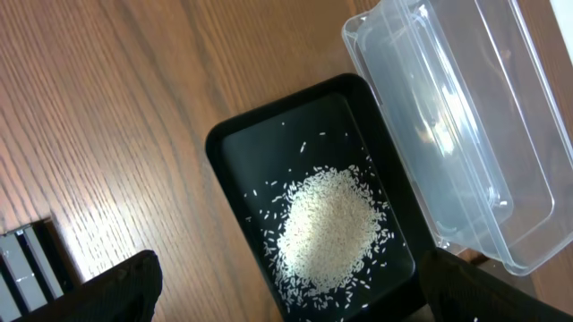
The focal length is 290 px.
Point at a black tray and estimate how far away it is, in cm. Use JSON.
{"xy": [255, 141], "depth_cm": 31.4}
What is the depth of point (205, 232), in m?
0.298
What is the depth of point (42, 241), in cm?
25.1
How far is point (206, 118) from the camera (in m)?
0.302
